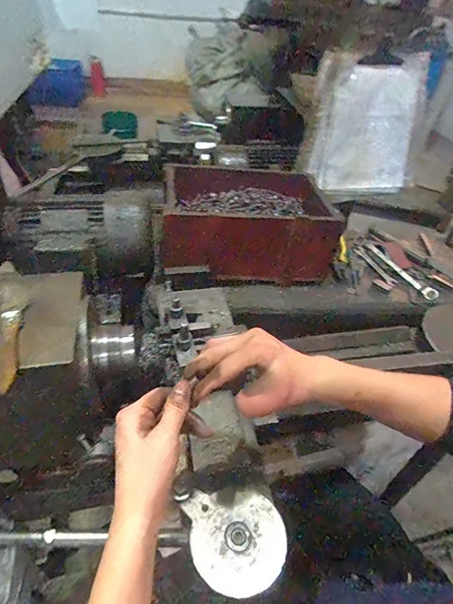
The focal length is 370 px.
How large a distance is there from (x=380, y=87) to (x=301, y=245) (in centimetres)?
38.2

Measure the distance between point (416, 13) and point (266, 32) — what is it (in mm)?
505

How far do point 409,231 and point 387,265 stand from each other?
0.611 ft

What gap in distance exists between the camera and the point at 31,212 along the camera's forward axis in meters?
0.677

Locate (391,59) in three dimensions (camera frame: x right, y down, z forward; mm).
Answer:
(339, -500, 756)

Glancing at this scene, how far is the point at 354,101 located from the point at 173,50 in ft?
1.890

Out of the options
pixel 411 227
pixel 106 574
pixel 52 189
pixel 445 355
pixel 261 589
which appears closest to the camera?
pixel 106 574

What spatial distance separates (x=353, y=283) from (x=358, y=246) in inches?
5.53

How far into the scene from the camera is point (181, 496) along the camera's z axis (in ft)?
1.345

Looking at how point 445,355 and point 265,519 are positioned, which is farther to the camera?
point 445,355

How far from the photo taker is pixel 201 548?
37.5 cm

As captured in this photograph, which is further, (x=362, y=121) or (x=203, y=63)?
(x=203, y=63)

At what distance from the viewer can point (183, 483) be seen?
1.378ft

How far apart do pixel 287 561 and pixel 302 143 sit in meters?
0.902

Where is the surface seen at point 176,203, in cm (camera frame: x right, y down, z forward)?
(-11.3, -22.2, 82.5)

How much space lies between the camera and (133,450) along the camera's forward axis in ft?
0.999

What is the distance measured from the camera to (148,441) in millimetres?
308

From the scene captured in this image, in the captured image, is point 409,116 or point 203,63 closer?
point 409,116

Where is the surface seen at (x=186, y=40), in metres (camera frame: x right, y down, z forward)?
(-0.115, -0.749, 1.051)

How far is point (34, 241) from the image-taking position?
65.0 centimetres

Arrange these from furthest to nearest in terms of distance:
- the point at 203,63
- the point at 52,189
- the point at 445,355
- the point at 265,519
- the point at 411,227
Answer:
the point at 203,63, the point at 411,227, the point at 52,189, the point at 445,355, the point at 265,519

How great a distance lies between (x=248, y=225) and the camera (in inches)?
32.50

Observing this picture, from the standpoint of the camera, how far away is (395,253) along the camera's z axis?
908 millimetres
